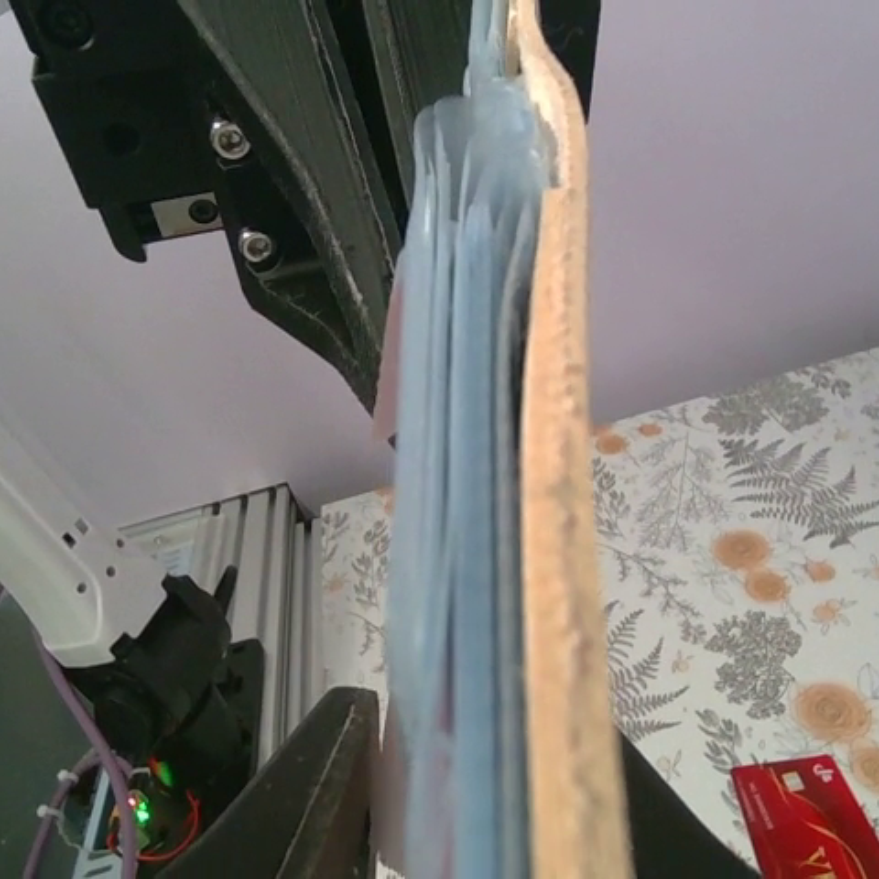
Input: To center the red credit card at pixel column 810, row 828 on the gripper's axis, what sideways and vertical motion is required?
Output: 18.4 cm to the right, 29.0 cm down
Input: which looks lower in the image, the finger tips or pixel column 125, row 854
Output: pixel column 125, row 854
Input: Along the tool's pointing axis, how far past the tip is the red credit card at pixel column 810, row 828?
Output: 22.1 cm
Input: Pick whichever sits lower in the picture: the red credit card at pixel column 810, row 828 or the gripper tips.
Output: the red credit card at pixel column 810, row 828
